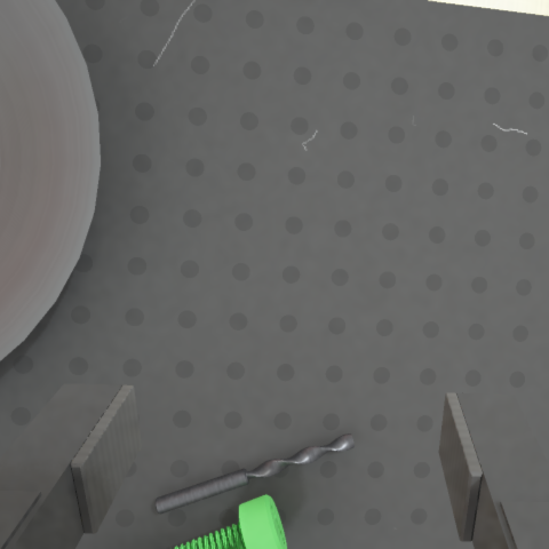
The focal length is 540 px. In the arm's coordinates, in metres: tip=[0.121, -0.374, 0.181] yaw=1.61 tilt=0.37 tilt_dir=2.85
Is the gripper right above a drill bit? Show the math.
Drill bit: at (245, 476)
Going straight down, the gripper lands at: (282, 351)
Offset right in the image ≈ -0.013 m
Offset up in the image ≈ -0.047 m
Image right, in the arm's axes = (cos(yaw), sin(yaw)) = (cos(1.61), sin(1.61)) = (-0.039, 0.999)
Image up, in the arm's axes = (-sin(yaw), cos(yaw)) = (-0.999, -0.039)
Move = offset right × image right + offset up × image up = -0.013 × (-0.039, 0.999) + (-0.047) × (-0.999, -0.039) = (0.047, -0.011) m
New position = tip + move = (0.121, -0.374) + (0.047, -0.011) = (0.168, -0.385) m
Distance to move = √(0.047² + (-0.011)²) = 0.048 m
Lined up (within 0.02 m)? 0.048 ≥ 0.02, so no
